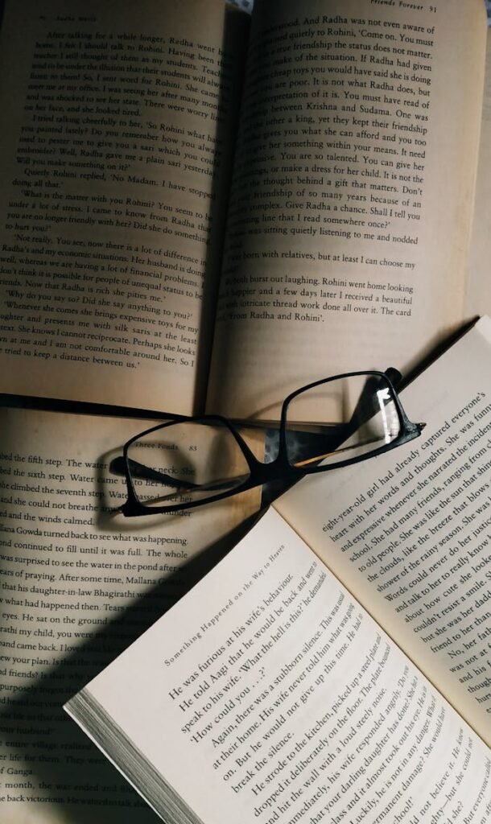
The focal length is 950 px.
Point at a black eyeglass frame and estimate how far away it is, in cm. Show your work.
Location: (281, 458)
Edge pixels: (128, 490), (405, 414)
Span in the image = sqrt((405 - 128)^2 + (490 - 414)^2) = 287 px
Actual span ≈ 12.8 cm
Distance from the camera = focal length * actual span / span in the image = 950 * 12.8 / 287 = 42.4 cm
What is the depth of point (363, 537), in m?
0.431
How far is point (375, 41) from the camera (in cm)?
42.7
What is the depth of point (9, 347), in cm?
44.1
